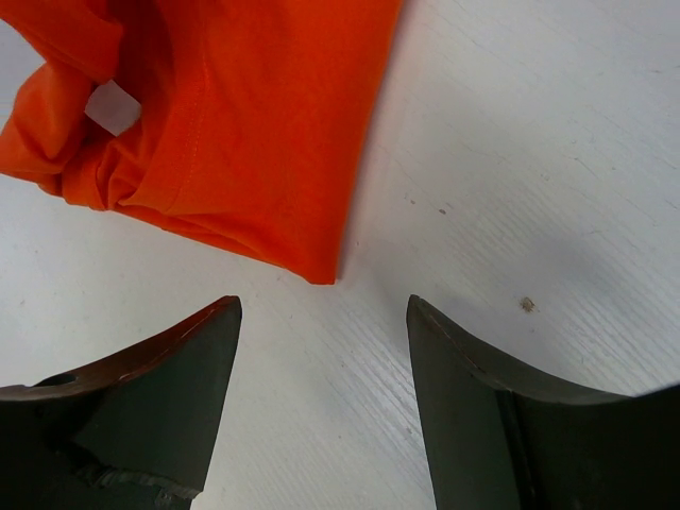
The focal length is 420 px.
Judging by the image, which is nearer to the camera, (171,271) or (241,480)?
(241,480)

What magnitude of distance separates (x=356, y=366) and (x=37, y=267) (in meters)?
0.28

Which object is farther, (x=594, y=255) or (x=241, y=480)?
(x=241, y=480)

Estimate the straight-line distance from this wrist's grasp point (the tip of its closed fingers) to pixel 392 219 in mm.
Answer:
75

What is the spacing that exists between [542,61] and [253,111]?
0.436 feet

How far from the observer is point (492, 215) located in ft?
0.61

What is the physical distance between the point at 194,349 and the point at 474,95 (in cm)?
16.4

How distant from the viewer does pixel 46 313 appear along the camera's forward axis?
327mm

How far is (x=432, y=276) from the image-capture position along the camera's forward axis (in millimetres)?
197

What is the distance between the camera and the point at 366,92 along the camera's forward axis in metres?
0.19

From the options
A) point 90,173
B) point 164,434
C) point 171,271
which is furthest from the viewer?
point 171,271

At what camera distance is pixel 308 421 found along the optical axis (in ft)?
0.73

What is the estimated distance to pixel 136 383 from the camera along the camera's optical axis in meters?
0.07

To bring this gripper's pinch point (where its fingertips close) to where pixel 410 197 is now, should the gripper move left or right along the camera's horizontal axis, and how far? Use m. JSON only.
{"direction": "right", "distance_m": 0.040}

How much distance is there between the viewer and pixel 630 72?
6.48 inches

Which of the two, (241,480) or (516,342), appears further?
(241,480)

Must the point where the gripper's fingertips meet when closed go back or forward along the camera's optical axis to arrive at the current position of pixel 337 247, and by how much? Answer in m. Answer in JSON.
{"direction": "forward", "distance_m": 0.061}

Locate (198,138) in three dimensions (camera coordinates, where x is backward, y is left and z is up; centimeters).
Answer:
(-20.8, 7.1, 6.2)

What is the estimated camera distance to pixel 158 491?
8.5cm

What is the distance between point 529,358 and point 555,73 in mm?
123

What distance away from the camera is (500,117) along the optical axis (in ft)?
0.61

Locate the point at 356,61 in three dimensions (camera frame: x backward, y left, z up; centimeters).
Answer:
(-18.7, -0.7, 9.1)

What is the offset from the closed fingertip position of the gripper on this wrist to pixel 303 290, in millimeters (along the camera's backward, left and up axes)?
(-78, 14, 1)

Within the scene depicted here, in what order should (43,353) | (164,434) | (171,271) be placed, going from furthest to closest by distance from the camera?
(43,353), (171,271), (164,434)

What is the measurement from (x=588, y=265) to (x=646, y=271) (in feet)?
0.07

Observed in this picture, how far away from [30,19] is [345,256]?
6.67 inches

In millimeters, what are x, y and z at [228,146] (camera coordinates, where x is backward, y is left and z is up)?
(-207, 56, 58)
